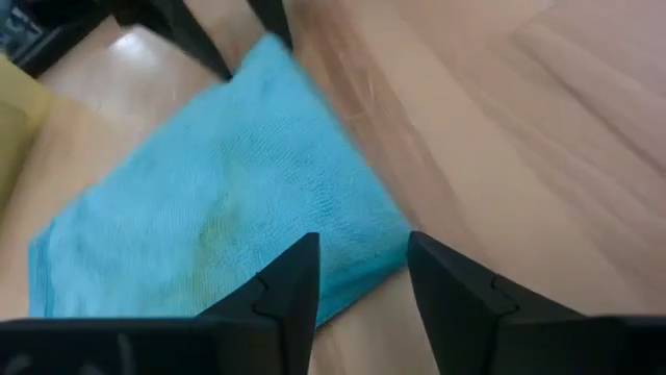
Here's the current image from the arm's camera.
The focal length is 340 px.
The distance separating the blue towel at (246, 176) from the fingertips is 8.0 centimeters.
